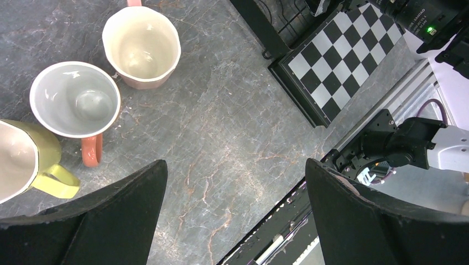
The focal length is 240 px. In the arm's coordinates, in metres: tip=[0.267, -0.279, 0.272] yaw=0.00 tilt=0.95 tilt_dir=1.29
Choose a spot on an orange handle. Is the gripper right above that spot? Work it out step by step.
Orange handle: pixel (92, 143)
Going straight down, the gripper lands at: (179, 147)
Offset right in the image ≈ -0.111 m
Offset up in the image ≈ 0.010 m
Image right, in the arm's axes = (cos(yaw), sin(yaw)) = (cos(0.00), sin(0.00)) = (1.000, 0.000)
Image up, in the arm's axes = (-sin(yaw), cos(yaw)) = (0.000, 1.000)
Move = offset right · image right + offset up · image up = -0.111 · (1.000, 0.000) + 0.010 · (0.000, 1.000) = (-0.111, 0.010) m
New position = tip + move = (0.267, -0.279) + (-0.111, 0.010) = (0.156, -0.269) m
Distance to move = √((-0.111)² + 0.010²) = 0.111 m
Lined up (within 0.02 m)? 0.111 ≥ 0.02, so no
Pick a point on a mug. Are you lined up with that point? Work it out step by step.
Mug: pixel (73, 94)
Going straight down, the gripper lands at: (179, 147)
Offset right in the image ≈ -0.143 m
Offset up in the image ≈ 0.074 m
Image right, in the arm's axes = (cos(yaw), sin(yaw)) = (cos(0.00), sin(0.00)) = (1.000, 0.000)
Image up, in the arm's axes = (-sin(yaw), cos(yaw)) = (0.000, 1.000)
Move = offset right · image right + offset up · image up = -0.143 · (1.000, 0.000) + 0.074 · (0.000, 1.000) = (-0.143, 0.074) m
New position = tip + move = (0.267, -0.279) + (-0.143, 0.074) = (0.124, -0.205) m
Distance to move = √((-0.143)² + 0.074²) = 0.161 m
Lined up (within 0.02 m)? 0.161 ≥ 0.02, so no
